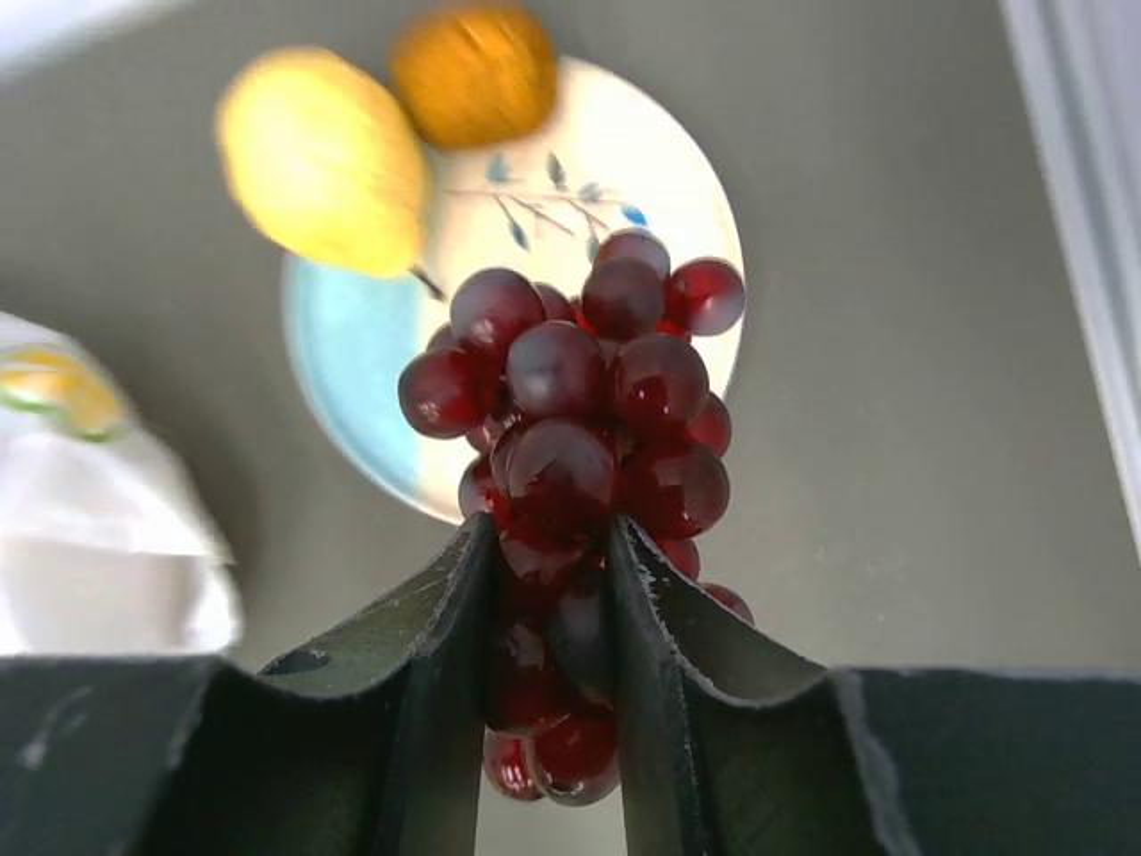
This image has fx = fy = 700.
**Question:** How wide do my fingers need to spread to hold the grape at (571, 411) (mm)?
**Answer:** 21

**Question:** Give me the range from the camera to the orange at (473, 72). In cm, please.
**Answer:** 26.3

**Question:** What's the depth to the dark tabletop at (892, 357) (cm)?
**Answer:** 29.6

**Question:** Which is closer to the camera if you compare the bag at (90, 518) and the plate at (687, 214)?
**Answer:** bag

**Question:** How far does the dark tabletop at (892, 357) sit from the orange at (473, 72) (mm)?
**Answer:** 205

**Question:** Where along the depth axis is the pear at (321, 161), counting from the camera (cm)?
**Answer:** 25.3

